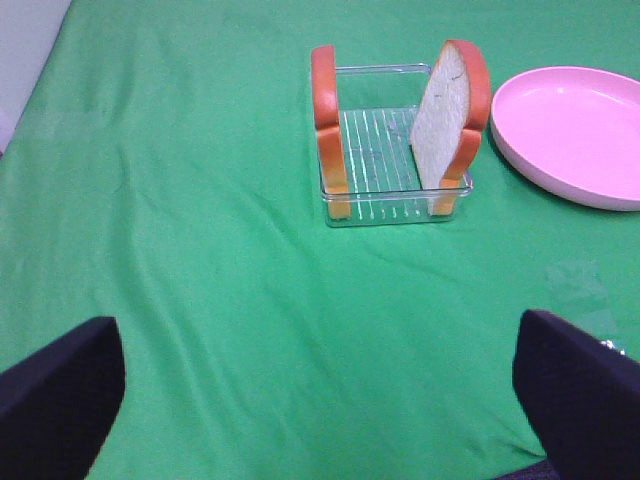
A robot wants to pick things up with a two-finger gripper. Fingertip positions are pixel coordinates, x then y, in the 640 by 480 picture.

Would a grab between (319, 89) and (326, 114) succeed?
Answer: No

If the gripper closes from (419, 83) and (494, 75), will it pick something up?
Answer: Yes

